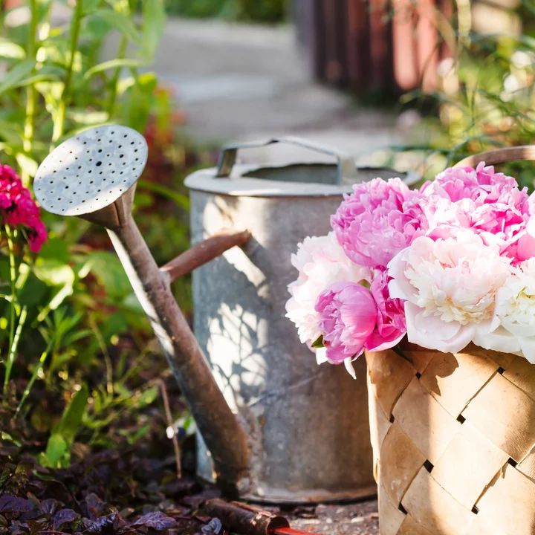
object width the watering can spout: 0.12 meters
farther one between the bouquet of peonies and the metal watering can: the metal watering can
the watering can spout actual length: 0.39 meters
